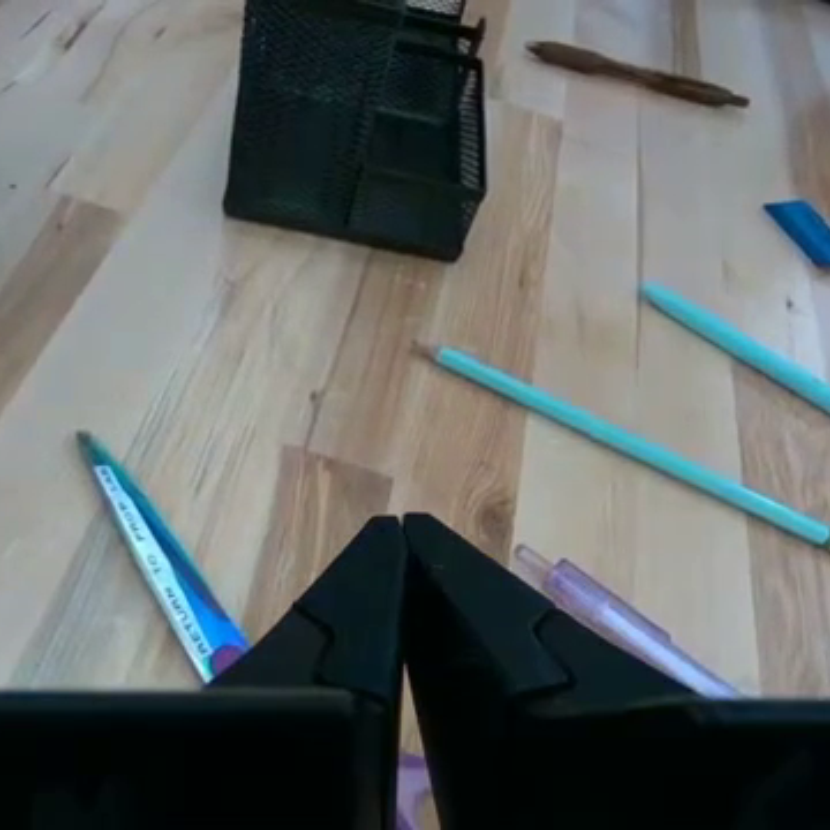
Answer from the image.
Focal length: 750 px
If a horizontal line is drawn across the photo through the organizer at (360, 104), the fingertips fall below it.
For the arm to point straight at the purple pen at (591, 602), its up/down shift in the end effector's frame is 81mm down.
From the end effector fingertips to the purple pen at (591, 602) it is 154mm.
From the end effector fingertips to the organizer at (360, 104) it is 211mm.
